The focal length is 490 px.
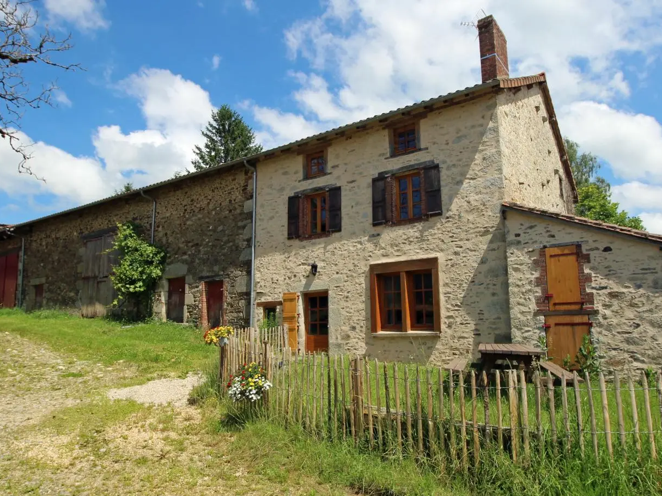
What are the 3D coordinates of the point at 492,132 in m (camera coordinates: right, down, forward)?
(3.43, -2.47, 10.59)

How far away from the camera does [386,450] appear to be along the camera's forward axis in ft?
16.4

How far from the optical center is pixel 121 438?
5.76 m

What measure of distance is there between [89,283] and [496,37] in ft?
52.6

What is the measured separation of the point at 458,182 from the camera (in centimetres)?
1075

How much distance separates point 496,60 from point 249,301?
29.4 ft

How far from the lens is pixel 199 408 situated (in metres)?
6.88

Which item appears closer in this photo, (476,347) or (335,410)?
(335,410)

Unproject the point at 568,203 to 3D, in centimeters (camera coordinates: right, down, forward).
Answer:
(780, -146, 1648)

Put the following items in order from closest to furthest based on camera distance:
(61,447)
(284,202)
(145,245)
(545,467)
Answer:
(545,467)
(61,447)
(284,202)
(145,245)

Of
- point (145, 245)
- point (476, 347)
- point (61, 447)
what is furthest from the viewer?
point (145, 245)

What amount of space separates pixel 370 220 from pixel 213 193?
230 inches

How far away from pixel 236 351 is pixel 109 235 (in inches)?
508

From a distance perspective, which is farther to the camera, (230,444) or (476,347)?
(476,347)

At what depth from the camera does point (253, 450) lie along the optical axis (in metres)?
5.37

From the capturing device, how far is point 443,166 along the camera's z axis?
11.0 m

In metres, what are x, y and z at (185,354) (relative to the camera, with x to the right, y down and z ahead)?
(-3.31, 2.42, 10.84)

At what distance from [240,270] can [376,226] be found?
4571 mm

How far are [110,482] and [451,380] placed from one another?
3453 mm

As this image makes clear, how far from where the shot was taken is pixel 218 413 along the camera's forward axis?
6.50 m

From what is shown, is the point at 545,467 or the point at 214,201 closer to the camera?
the point at 545,467

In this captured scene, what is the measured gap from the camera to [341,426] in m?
5.39

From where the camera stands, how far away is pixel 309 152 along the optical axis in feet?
43.7
